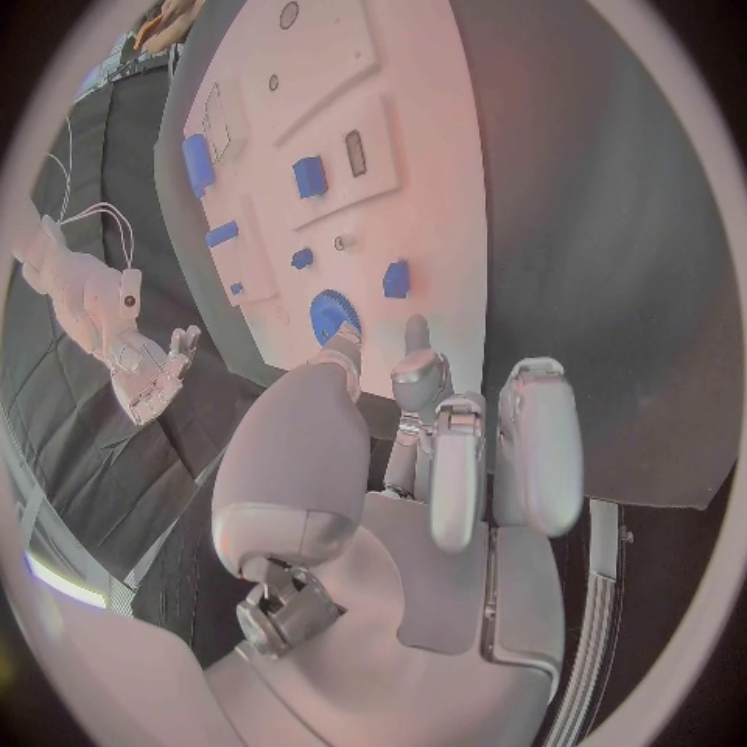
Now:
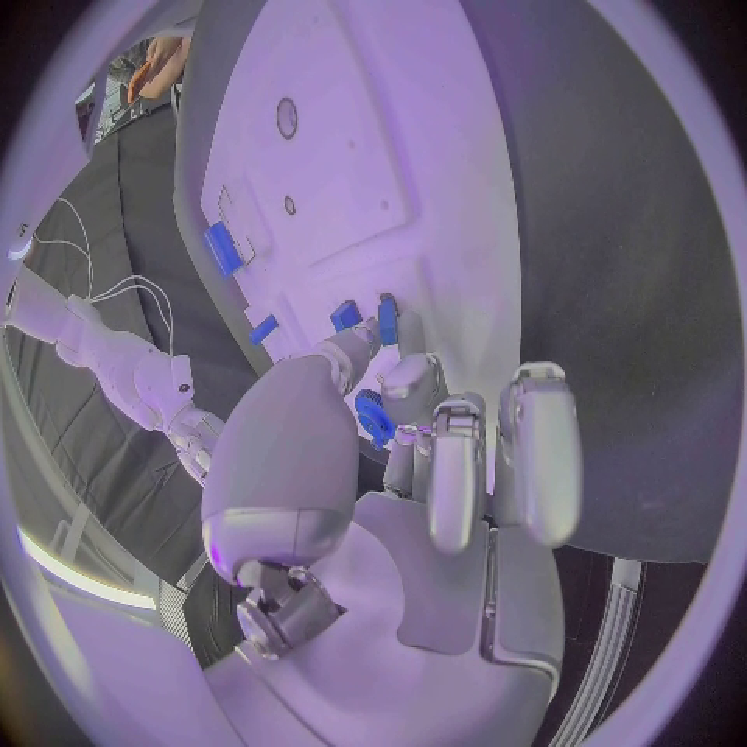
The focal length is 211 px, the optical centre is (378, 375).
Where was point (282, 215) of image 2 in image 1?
[264, 98]
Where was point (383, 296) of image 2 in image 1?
[348, 139]
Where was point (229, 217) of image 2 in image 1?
[212, 117]
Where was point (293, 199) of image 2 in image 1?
[278, 77]
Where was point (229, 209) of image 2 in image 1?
[214, 105]
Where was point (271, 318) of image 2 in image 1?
[232, 224]
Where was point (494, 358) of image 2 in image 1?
[457, 187]
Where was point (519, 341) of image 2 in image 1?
[480, 161]
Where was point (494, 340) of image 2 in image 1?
[455, 164]
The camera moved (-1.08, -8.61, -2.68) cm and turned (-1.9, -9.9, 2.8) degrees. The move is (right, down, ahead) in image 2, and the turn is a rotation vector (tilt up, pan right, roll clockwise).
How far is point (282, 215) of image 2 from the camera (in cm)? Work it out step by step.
Match in image 1: (264, 98)
Lens distortion: too large to triangulate
Depth by eye ≈ 14.1 cm
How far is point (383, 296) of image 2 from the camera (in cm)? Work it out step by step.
Match in image 1: (348, 139)
Lens distortion: too large to triangulate
Depth by eye ≈ 13.0 cm
